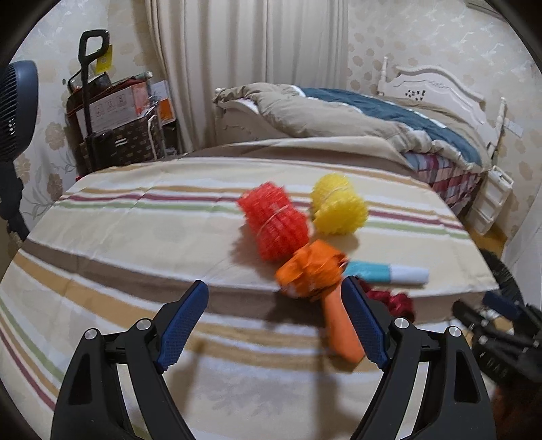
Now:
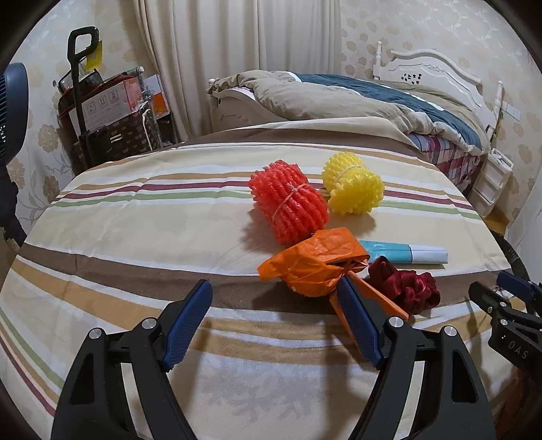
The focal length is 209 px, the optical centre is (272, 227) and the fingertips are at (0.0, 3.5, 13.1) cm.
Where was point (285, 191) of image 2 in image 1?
[269, 212]
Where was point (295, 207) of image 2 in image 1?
[277, 227]
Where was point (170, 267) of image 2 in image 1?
[165, 274]
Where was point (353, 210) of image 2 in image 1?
[337, 230]
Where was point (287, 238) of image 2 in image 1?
[268, 255]
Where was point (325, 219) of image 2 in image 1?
[305, 240]
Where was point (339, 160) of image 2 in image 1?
[328, 181]
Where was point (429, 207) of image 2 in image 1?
[416, 227]
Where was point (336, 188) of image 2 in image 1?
[321, 209]
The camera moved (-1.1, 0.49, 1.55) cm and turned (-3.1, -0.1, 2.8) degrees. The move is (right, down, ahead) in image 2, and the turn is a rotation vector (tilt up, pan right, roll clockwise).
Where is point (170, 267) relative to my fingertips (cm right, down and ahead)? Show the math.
In image 1: (165, 274)
Lens distortion: too large to triangulate
Depth by eye ~ 15.8 cm
Right of the camera ~ -8.5 cm
Down from the camera ~ 3.4 cm
From the fingertips = (right, down, depth) - fingertips = (-8.5, 3.4, 15.8) - (0.0, 3.5, 13.1) = (-8.5, -0.1, 2.7) cm
Between the fingers? no
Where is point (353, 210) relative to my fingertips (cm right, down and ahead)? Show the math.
In image 1: (337, 230)
Lens distortion: too large to triangulate
Depth by eye ~ 18.9 cm
Right of the camera ~ 7.8 cm
Down from the camera ~ -1.6 cm
From the fingertips = (right, down, depth) - fingertips = (7.8, -1.6, 18.9) - (0.0, 3.5, 13.1) = (7.8, -5.1, 5.8) cm
Between the fingers? no
